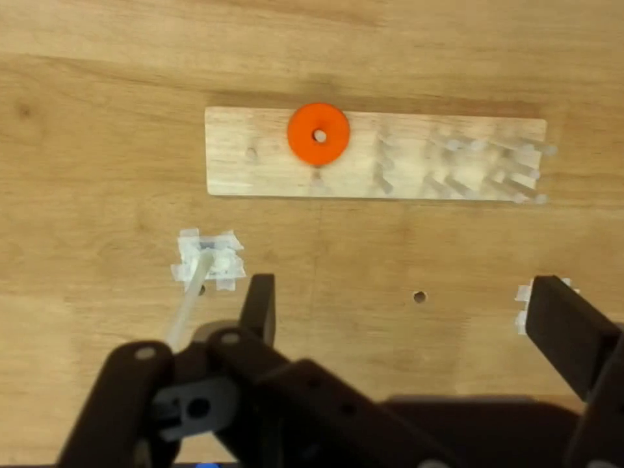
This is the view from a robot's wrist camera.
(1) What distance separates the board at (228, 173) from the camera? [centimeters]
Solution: 29.6 cm
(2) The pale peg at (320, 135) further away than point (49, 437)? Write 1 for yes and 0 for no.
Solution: 0
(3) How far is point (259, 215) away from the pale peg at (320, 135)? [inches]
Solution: 2.7 in
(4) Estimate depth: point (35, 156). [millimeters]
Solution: 291 mm
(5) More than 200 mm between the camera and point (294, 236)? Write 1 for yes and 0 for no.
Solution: 1
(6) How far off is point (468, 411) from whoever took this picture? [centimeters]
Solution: 9.3 cm
